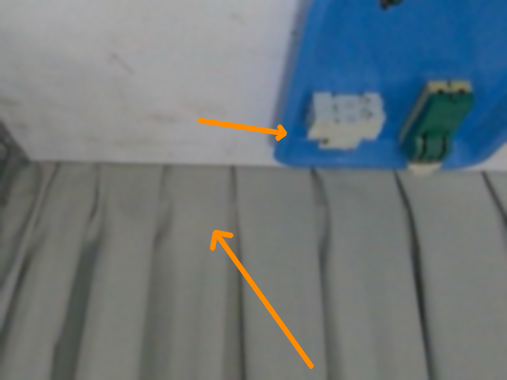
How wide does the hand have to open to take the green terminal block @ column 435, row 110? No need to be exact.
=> about 0.05 m
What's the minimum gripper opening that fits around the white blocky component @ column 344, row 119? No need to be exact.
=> about 0.08 m
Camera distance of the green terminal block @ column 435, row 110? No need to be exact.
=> about 0.58 m
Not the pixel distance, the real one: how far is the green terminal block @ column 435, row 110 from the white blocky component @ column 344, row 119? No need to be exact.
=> about 0.09 m
